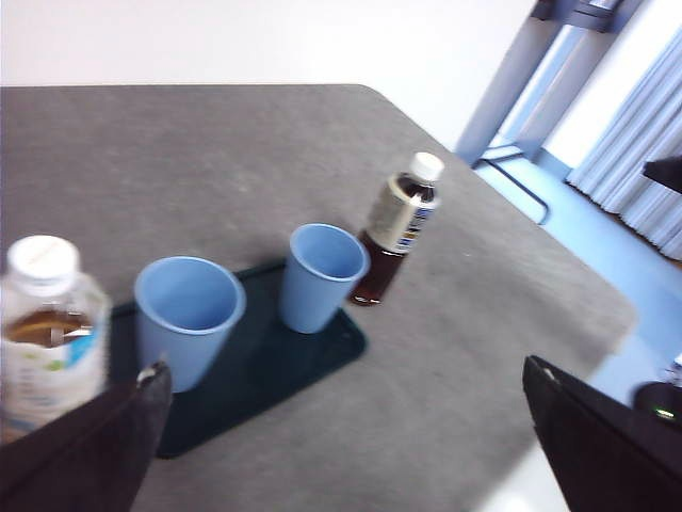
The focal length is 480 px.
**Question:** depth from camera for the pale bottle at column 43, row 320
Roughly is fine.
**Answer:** Approx. 27 cm

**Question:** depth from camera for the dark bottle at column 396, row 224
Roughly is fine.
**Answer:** Approx. 54 cm

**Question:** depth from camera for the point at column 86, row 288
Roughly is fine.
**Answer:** Approx. 29 cm

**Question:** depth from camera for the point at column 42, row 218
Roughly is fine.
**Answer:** Approx. 54 cm

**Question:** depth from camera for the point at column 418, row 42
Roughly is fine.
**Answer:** Approx. 124 cm

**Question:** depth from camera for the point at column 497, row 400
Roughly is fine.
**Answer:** Approx. 60 cm

